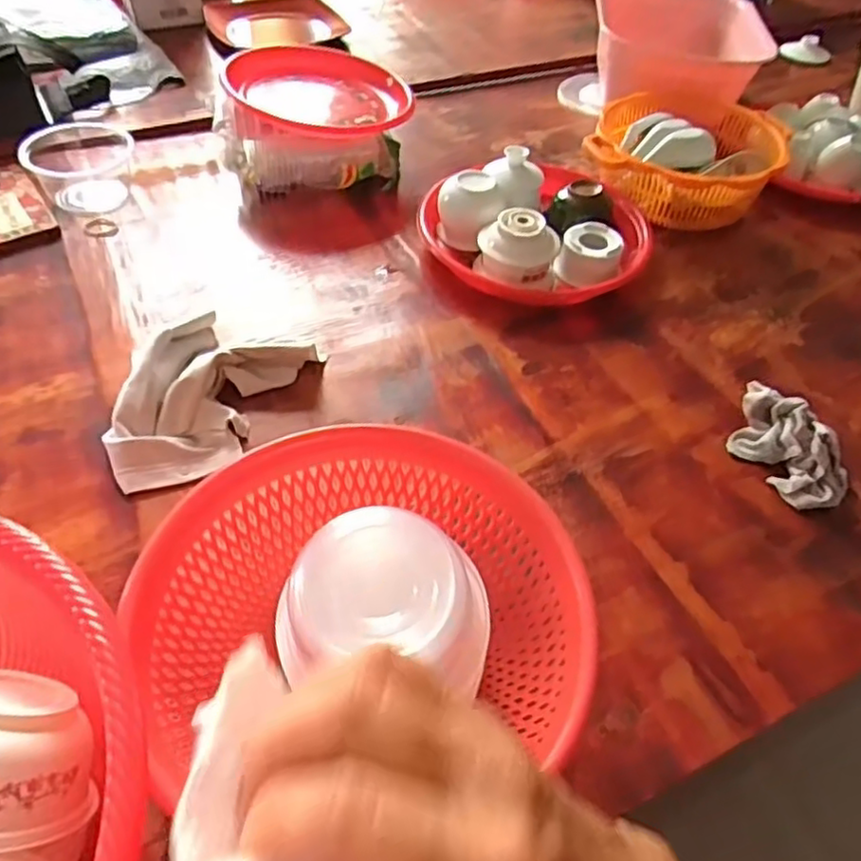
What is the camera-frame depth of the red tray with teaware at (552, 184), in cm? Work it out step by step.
Edge pixels: (429, 253), (645, 220)
True span across the line of sight ≈ 23.5 cm
Apparent span = √((645 − 429)² + (253 − 220)²) = 219 px
Focal length ≈ 680 px
Distance = focal length × true span / apparent span = 680 × 23.5 / 219 = 73.0 cm
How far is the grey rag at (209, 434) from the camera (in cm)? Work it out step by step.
Edge pixels: (118, 486), (324, 358)
True span across the line of sight ≈ 20.3 cm
Apparent span = √((324 − 118)² + (486 − 358)²) = 243 px
Distance = focal length × true span / apparent span = 680 × 20.3 / 243 = 56.8 cm
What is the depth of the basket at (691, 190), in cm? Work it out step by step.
Edge pixels: (582, 141), (773, 177)
True span across the line of sight ≈ 23.5 cm
Apparent span = √((773 − 582)² + (177 − 141)²) = 194 px
Distance = focal length × true span / apparent span = 680 × 23.5 / 194 = 82.4 cm
